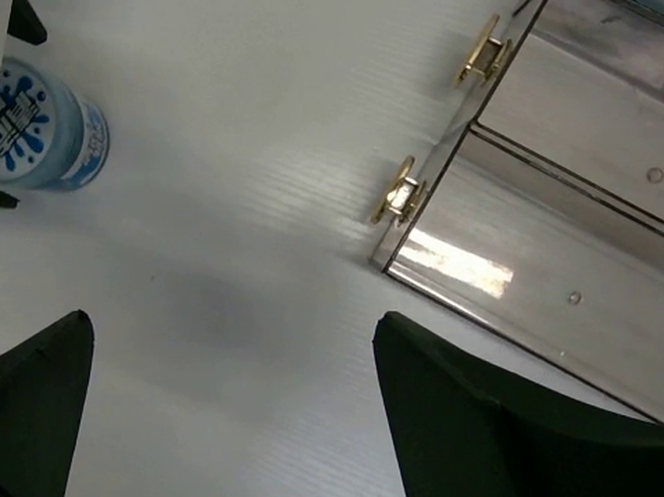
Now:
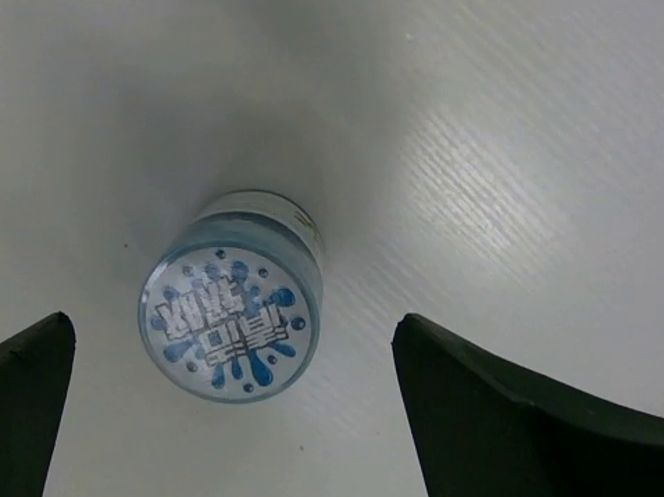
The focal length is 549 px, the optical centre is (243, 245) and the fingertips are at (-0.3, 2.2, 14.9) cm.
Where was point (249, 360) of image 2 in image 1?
[25, 140]
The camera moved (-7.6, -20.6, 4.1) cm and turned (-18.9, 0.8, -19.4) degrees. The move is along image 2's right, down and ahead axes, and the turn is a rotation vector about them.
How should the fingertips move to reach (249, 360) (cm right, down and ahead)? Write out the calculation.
Match in image 1: (25, 140)
Lens distortion: small
Corrected for the turn = (25, 140) rotated by (18.9, -0.8, 19.4) degrees = (70, -151)
Shift in y = -151 − 360 = -511 px
Pixels from centre = -151 − 245 = -396 px
Depth = (focal length × move down − pixels from centre × move ahead) / shift = (549 × (-20.6) − (-396) × 4.1) / (-511) = (-11309.4 − (-1623.6)) / (-511) = -9685.8 / (-511) = 19.0 cm
Right of the camera = (x − centre x) × depth / focal length = (249 − 243) × 19.0 / 549 = 0.2 cm
Down from the camera = (y − centre y) × depth / focal length = (360 − 245) × 19.0 / 549 = 4.0 cm
Offset = (right, down, depth) − fingertips = (0.2, 4.0, 19.0) − (-0.3, 2.2, 14.9) = (0.5, 1.8, 4.1) cm
Between the fingers? no
